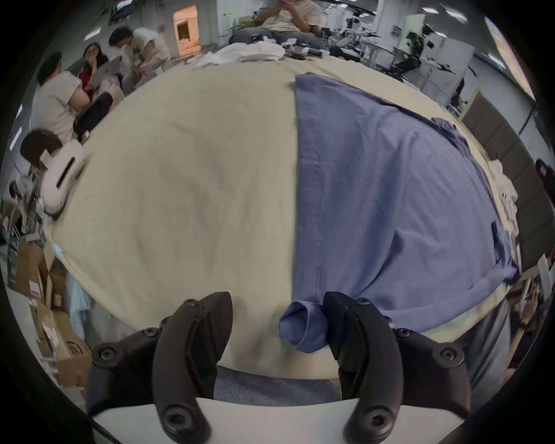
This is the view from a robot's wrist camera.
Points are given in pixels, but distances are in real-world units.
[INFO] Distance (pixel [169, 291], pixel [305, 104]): 0.30m.
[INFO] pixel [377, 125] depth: 0.21m.
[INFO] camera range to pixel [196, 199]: 0.14m.
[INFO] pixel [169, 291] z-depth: 0.11m.
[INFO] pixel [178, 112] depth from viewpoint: 0.21m.
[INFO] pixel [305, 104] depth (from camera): 0.22m.
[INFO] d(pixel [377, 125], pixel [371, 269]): 0.23m.
